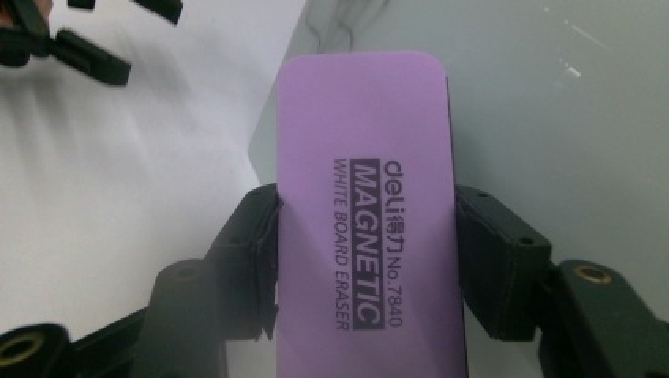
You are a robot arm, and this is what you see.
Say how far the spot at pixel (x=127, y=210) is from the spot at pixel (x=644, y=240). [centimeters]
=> 27.3
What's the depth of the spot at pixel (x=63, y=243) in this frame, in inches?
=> 8.7
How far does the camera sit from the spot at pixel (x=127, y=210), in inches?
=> 9.5
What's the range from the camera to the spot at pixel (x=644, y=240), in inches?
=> 3.7
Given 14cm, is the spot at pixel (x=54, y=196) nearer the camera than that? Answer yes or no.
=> No
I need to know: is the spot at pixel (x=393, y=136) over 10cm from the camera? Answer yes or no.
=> No
